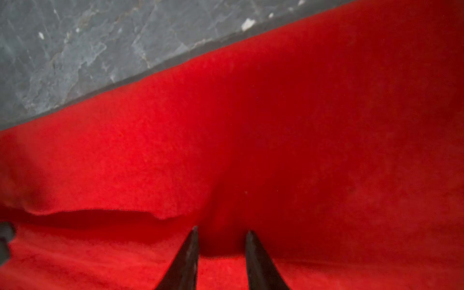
Give the horizontal offset in the image from the fingertips to the red cloth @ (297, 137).
Answer: right by 38 mm
Seen from my wrist camera, is the red cloth above or below my line, and how far?
Answer: up by 54 mm
For this image, determine the depth of the red cloth.
Answer: roughly 81 mm
